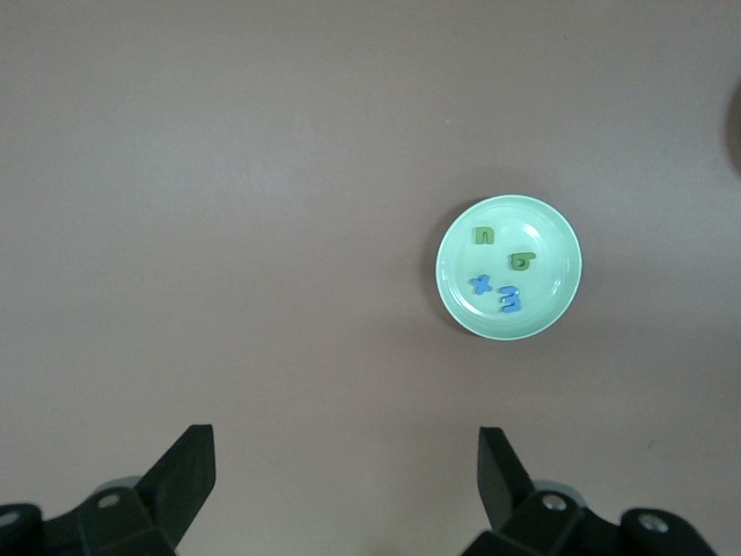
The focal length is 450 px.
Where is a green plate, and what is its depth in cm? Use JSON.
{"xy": [507, 271], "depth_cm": 63.5}
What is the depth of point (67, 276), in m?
0.638
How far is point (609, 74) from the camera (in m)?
0.600
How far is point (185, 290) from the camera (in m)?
0.642
